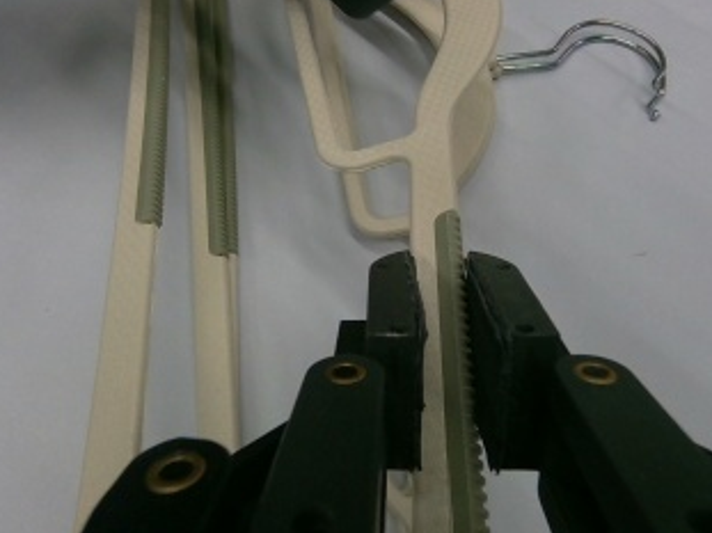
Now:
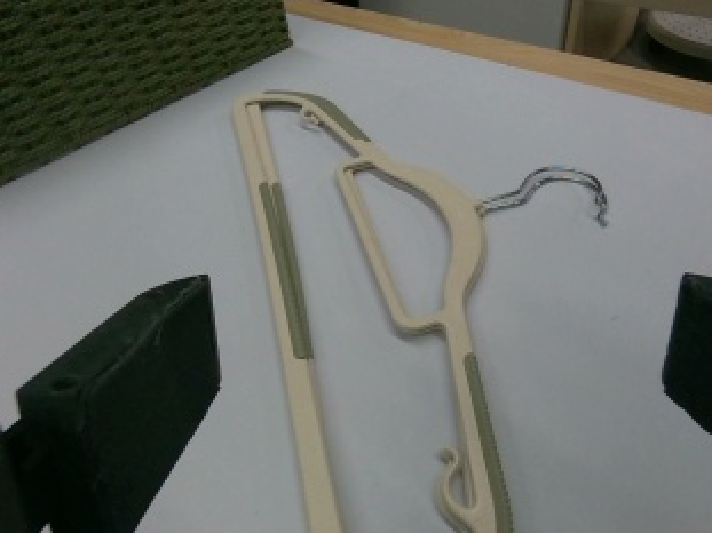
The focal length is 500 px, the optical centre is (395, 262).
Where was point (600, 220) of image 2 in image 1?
[651, 111]
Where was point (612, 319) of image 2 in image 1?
[637, 256]
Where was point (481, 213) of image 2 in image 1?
[495, 75]
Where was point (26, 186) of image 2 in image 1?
out of view
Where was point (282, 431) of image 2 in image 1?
[181, 350]
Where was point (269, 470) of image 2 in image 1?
[157, 401]
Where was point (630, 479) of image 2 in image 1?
hidden
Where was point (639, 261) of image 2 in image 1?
[689, 180]
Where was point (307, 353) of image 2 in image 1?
[228, 246]
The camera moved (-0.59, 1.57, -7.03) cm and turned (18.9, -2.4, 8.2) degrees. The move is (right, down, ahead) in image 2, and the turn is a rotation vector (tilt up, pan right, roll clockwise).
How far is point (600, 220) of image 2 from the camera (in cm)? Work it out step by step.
Match in image 1: (651, 111)
Lens distortion: small
Without the rotation = (651, 111) rotated by (-18.9, 2.4, -8.2) degrees = (651, 244)
Parallax in x = 651 - 600 = 51 px
Pixels from centre = 651 - 395 = 256 px
Depth = (focal length · move right - pixels from centre · move ahead) / parallax = (500 · (-0.59) - 256 · (-7.03)) / 51 = (-295 - (-1799.68)) / 51 = 1504.68 / 51 = 29.5 cm
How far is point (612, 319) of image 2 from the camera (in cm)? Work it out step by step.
Match in image 1: (637, 256)
Lens distortion: small
Without the rotation = (637, 256) rotated by (-18.9, 2.4, -8.2) degrees = (683, 388)
Parallax in x = 683 - 612 = 71 px
Pixels from centre = 683 - 395 = 288 px
Depth = (focal length · move right - pixels from centre · move ahead) / parallax = (500 · (-0.59) - 288 · (-7.03)) / 71 = (-295 - (-2024.64)) / 71 = 1729.64 / 71 = 24.4 cm
